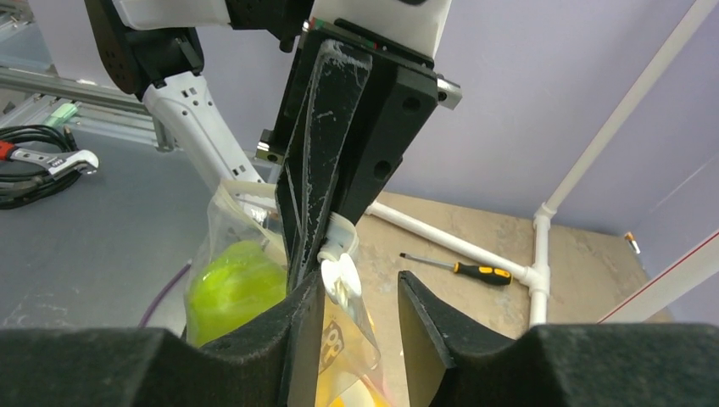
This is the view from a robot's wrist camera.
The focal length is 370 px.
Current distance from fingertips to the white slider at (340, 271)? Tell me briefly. 0.02m from the fingertips.
